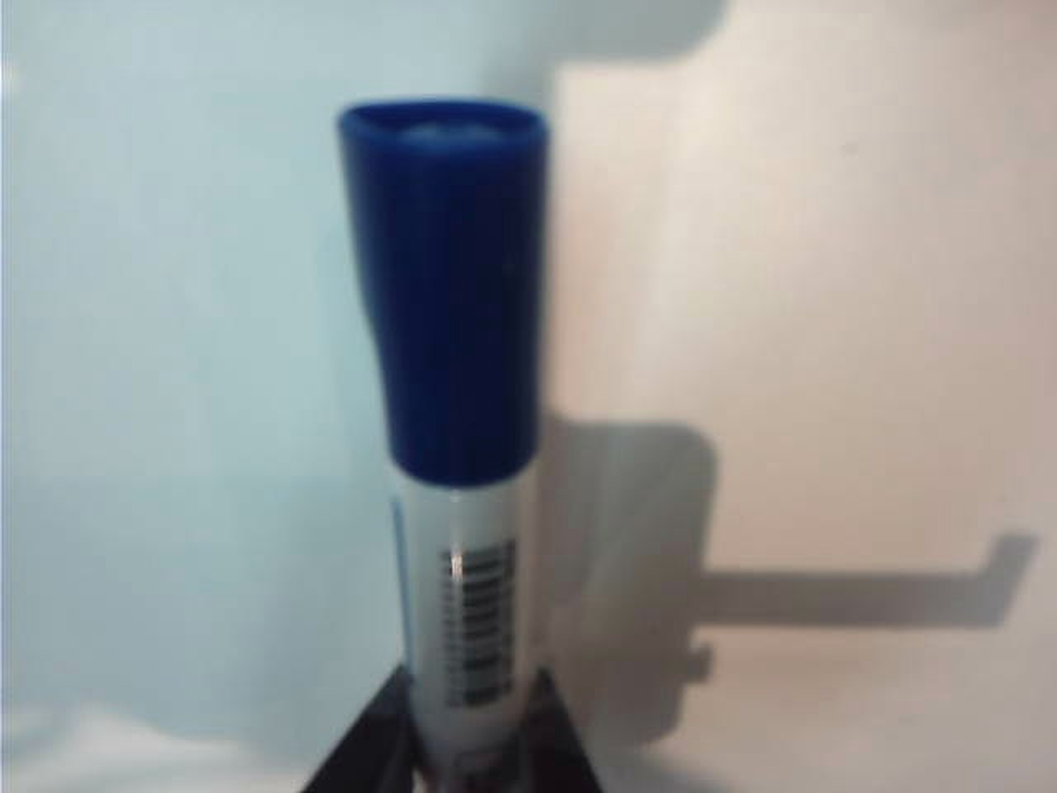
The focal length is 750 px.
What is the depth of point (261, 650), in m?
0.119
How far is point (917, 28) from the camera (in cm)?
7.2
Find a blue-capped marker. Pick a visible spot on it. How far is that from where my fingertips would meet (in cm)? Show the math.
Where the fingertips would meet: at (469, 699), depth ≈ 9.5 cm
Blue-capped marker: at (446, 299), depth ≈ 7.1 cm
Ahead = object depth - fingertip depth = 7.1 - 9.5 = -2.4 cm
Right of the fingertips ≈ 0.0 cm
Down from the fingertips ≈ -4.7 cm
Total distance = sqrt(ahead^2 + right^2 + down^2) = sqrt((-2.4)^2 + 0.0^2 + (-4.7)^2) = 5.3 cm
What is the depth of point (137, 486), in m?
0.103
